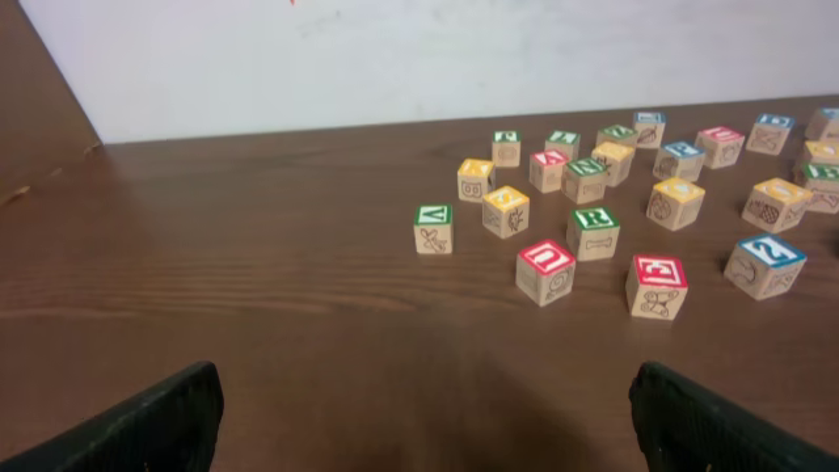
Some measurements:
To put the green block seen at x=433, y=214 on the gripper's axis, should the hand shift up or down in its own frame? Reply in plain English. For pointing at the green block seen at x=433, y=214, the required vertical shift in gripper coordinates is down.
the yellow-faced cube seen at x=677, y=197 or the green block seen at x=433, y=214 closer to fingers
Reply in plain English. My pick is the green block.
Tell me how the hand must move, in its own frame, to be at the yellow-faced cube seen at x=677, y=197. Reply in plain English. Move the gripper 20.6 cm right, 5.0 cm down and 25.2 cm forward.
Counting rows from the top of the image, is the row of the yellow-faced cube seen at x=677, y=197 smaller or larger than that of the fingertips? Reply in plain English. The row number is smaller for the yellow-faced cube seen at x=677, y=197.
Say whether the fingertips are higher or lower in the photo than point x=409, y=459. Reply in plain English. In the photo, the fingertips appear higher than point x=409, y=459.
